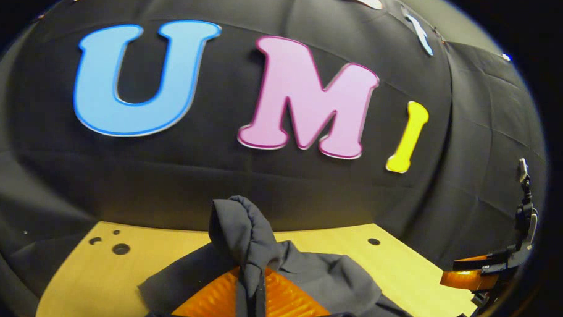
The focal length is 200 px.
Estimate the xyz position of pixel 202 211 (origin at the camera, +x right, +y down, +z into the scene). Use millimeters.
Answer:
(-212, 160, 486)

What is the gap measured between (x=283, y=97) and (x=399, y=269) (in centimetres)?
65.9

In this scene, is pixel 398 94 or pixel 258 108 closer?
pixel 258 108

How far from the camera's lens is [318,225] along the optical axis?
0.63m

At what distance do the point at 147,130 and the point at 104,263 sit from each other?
1.304 feet

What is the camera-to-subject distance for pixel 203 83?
0.36 metres

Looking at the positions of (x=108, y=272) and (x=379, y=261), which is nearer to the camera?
(x=108, y=272)

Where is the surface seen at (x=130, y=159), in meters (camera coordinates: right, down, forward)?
(-0.336, -0.009, 0.351)

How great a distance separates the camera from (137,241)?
1.311 ft

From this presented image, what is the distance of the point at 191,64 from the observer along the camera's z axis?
1.101ft

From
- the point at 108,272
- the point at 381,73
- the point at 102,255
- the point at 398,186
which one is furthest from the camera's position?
the point at 398,186

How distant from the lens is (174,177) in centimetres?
41.0

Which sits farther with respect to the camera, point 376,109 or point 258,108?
point 376,109

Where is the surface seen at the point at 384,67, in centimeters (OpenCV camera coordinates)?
(32.3, -31.8, 48.3)

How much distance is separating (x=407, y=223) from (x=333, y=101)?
771mm

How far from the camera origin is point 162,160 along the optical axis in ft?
1.25

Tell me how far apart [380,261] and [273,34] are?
0.78 meters

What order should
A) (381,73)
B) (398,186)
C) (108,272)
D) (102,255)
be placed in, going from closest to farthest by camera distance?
1. (108,272)
2. (102,255)
3. (381,73)
4. (398,186)

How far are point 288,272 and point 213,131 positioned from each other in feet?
1.38

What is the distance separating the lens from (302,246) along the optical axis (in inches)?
21.64

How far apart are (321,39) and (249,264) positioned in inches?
20.96

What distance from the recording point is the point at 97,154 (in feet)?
1.01

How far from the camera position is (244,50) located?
0.37 m
